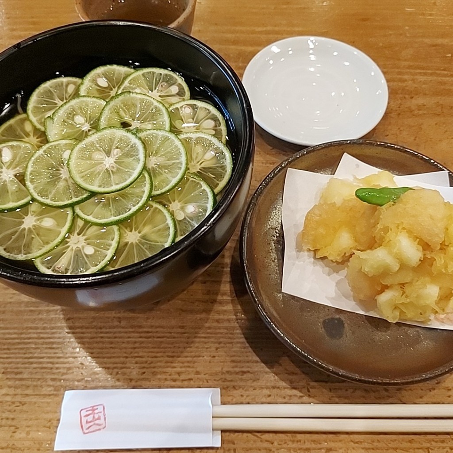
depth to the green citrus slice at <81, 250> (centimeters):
34
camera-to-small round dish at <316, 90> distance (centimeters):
49
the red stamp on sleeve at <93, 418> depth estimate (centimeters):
34
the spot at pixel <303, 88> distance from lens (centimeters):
49
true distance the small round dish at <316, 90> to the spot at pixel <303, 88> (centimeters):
1
